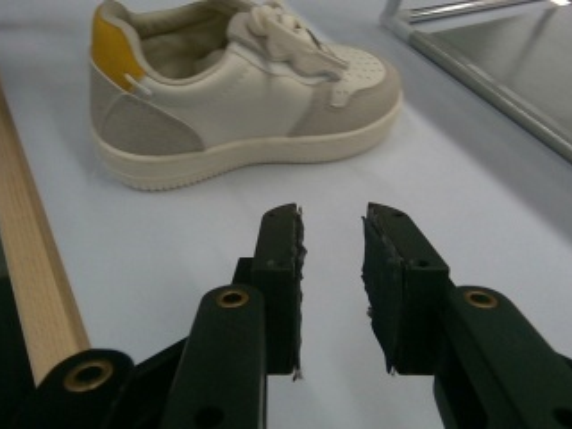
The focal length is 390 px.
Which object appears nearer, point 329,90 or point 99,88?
point 99,88

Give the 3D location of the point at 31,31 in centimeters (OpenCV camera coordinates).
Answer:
(-17.1, -12.3, 26.5)

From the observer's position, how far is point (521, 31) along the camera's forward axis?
33.3cm

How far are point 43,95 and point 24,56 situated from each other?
0.045m

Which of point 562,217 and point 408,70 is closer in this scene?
point 562,217

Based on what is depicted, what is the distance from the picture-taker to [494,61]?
29.4 cm

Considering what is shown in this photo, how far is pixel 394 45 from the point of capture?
29.9cm

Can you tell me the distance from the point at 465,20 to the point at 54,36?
0.326 meters

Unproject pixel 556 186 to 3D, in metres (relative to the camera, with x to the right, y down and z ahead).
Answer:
(0.156, -0.016, 0.216)

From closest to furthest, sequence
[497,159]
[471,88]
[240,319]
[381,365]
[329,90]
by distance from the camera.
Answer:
1. [240,319]
2. [381,365]
3. [329,90]
4. [497,159]
5. [471,88]

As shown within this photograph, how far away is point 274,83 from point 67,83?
14.6cm

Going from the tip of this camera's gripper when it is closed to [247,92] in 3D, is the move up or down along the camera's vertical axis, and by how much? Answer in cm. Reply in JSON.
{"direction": "up", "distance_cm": 5.8}

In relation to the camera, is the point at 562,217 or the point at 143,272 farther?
the point at 562,217

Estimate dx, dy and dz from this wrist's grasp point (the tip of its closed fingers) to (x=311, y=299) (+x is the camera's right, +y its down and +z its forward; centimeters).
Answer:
(-0.2, 2.7, 4.8)

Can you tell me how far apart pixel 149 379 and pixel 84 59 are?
0.248 meters

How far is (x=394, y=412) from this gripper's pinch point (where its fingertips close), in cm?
7.1

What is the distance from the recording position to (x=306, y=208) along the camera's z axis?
190 millimetres

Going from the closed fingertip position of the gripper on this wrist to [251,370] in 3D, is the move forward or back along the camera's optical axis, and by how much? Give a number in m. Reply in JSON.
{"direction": "back", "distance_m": 0.058}

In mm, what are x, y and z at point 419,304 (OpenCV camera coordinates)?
(25, 17, 73)

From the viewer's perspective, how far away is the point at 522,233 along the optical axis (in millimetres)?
192

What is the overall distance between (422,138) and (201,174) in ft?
0.438

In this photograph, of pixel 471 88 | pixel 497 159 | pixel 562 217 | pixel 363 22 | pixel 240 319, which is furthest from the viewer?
pixel 363 22

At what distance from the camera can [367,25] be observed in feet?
1.028

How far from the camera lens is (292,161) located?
20.2 centimetres

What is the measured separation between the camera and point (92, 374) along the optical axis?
6.1 centimetres

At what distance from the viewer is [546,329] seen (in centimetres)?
16.0

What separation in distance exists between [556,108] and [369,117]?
0.535ft
